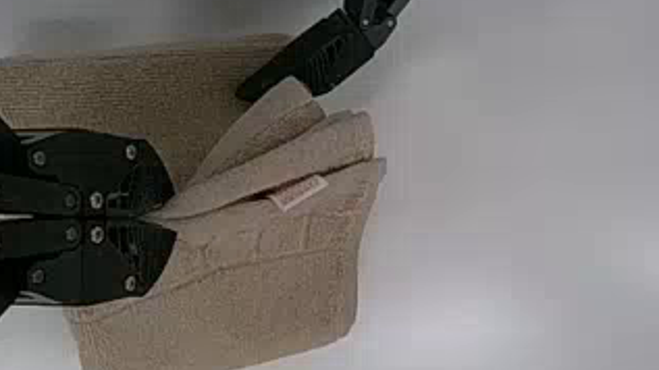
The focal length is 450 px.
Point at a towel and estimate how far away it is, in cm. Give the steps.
Location: (248, 304)
Edges: (166, 48), (253, 363)
Span in pixels = sqrt((253 - 166)^2 + (363 - 48)^2) = 327 px
Real span ≈ 21.2 cm
Distance = focal length * real span / span in pixels = 450 * 21.2 / 327 = 29.2 cm
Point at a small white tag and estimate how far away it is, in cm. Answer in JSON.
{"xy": [294, 194], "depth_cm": 26.2}
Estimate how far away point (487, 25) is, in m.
0.334
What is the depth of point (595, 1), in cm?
35.9
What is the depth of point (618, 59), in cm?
38.3
